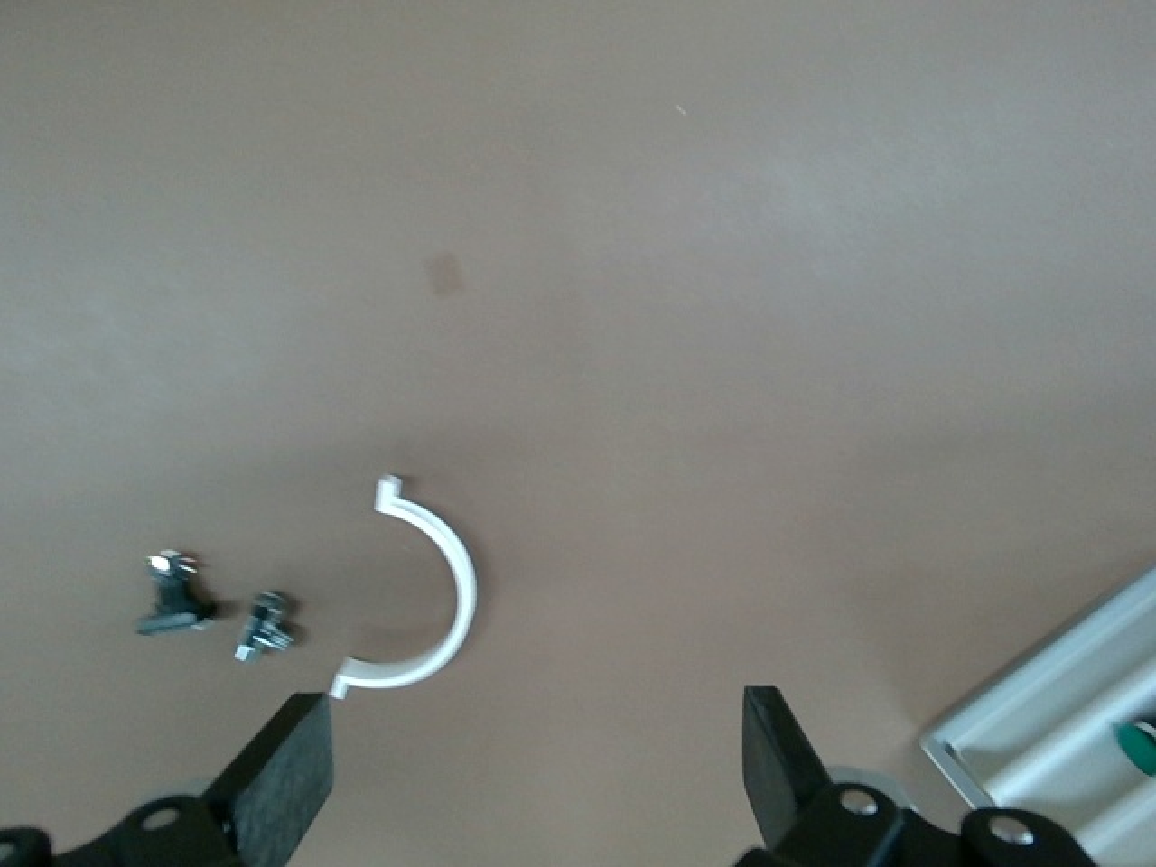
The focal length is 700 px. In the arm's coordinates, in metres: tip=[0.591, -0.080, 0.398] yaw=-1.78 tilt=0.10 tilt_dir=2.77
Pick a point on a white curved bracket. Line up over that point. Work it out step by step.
White curved bracket: at (466, 593)
Spot straight below the gripper: (578, 428)
Error right in the image ≈ -0.094 m
Error up in the image ≈ -0.134 m
Image right, in the arm's axes = (cos(yaw), sin(yaw)) = (cos(-1.78), sin(-1.78)) = (-0.208, -0.978)
Image up, in the arm's axes = (-sin(yaw), cos(yaw)) = (0.978, -0.208)
Move = error right × image right + error up × image up = -0.094 × (-0.208, -0.978) + (-0.134) × (0.978, -0.208) = (-0.112, 0.120) m
Goal = tip + move = (0.591, -0.080) + (-0.112, 0.120) = (0.479, 0.040) m
Length of the move = √((-0.112)² + 0.120²) = 0.164 m
Lined up to begin with (within 0.02 m)? 0.164 ≥ 0.02, so no
